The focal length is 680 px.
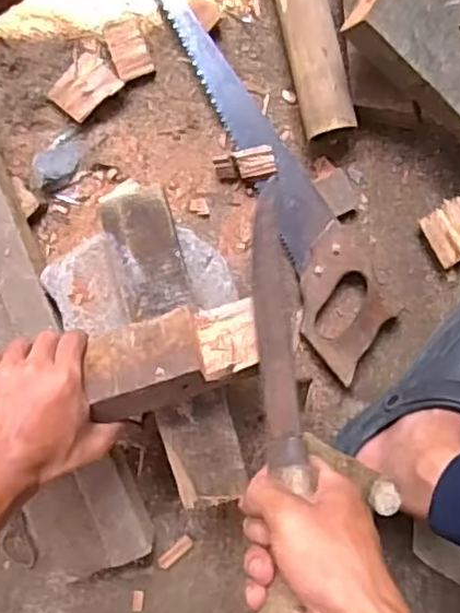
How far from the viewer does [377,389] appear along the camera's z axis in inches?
27.57

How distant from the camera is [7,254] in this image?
626 mm

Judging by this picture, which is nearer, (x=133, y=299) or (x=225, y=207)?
(x=133, y=299)

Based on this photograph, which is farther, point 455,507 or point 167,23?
point 167,23

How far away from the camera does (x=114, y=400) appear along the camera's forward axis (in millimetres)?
524

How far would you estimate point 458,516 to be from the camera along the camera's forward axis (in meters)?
0.534

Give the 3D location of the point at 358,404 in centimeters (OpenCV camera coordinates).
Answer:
(13.4, 10.2, 70.2)

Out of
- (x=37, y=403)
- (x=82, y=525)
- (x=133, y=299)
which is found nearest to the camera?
(x=37, y=403)

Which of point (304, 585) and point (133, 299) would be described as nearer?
point (304, 585)

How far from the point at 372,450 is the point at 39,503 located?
1.046 ft

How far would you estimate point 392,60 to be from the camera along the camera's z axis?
0.577m

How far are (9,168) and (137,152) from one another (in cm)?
12.6

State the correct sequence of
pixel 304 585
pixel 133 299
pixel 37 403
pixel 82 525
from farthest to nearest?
pixel 82 525 > pixel 133 299 > pixel 37 403 > pixel 304 585

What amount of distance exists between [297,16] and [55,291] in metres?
0.337

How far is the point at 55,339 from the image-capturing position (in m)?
0.536

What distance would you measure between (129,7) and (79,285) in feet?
0.955

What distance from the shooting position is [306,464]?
0.430m

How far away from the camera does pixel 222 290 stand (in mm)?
626

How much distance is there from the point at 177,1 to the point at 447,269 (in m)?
0.381

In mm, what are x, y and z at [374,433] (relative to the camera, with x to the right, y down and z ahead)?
(138, 121, 646)

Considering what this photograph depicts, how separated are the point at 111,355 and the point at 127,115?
0.282m

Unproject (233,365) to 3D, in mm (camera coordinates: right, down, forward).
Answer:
(3, 46, 529)

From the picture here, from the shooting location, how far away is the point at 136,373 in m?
0.525
